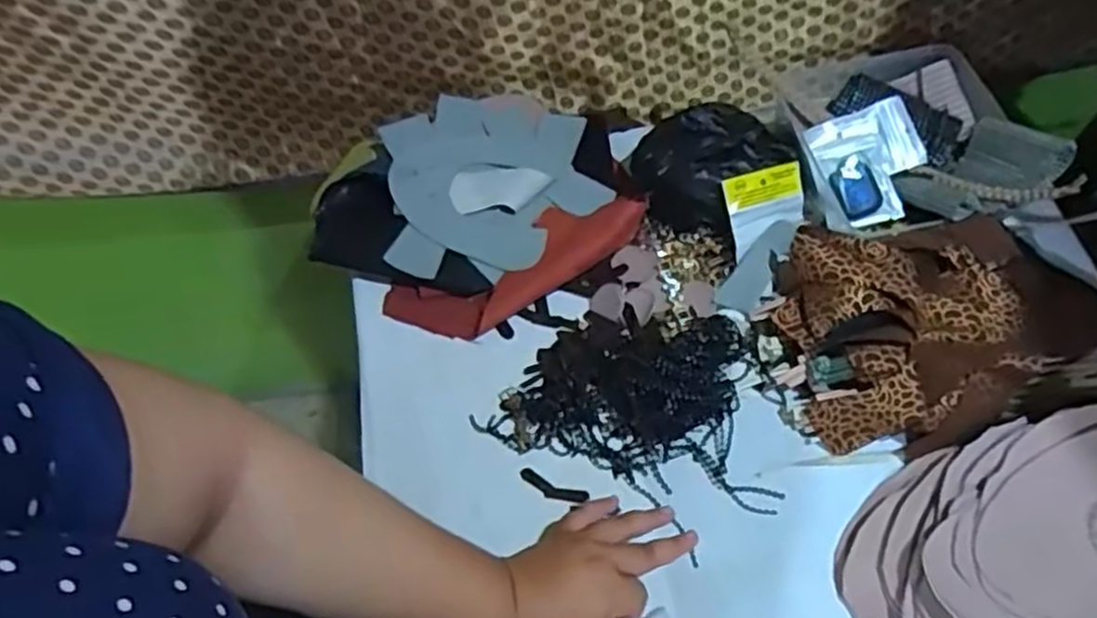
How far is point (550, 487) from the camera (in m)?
0.621
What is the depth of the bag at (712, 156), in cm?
71.3
